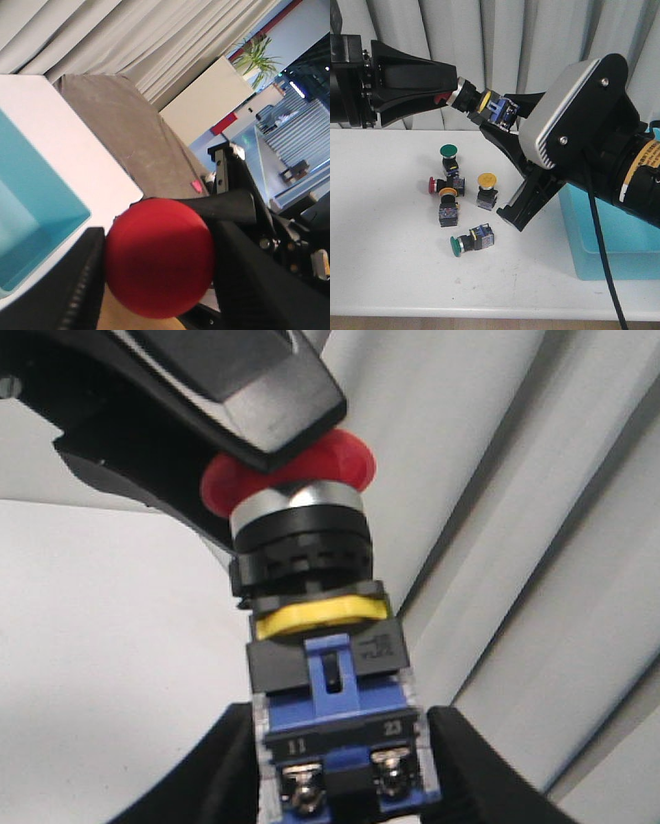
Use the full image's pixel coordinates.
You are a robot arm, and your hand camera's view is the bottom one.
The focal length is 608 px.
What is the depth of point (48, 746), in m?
0.525
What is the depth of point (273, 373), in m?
0.113
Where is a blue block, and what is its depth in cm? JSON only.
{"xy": [341, 739], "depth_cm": 10.1}
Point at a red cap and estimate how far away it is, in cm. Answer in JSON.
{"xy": [286, 475], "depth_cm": 11.6}
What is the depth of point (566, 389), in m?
0.497
